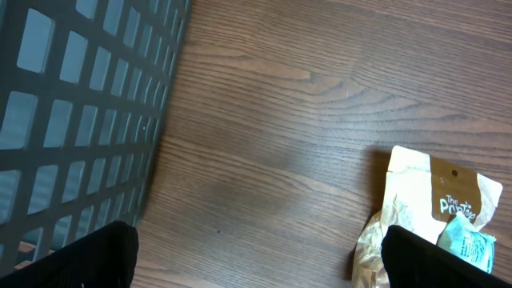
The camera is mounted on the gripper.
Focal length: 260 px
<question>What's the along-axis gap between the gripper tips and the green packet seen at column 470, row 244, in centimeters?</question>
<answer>10.1</answer>
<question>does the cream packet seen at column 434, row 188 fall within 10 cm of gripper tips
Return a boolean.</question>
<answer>False</answer>
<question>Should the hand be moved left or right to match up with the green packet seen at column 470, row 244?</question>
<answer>right</answer>
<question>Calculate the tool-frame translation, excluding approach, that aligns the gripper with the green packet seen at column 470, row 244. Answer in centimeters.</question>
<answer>19.5 to the right, then 11.3 down</answer>
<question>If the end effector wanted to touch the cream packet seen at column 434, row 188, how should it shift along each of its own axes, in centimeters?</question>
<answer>17.7 to the right, then 7.9 down, then 14.0 forward</answer>
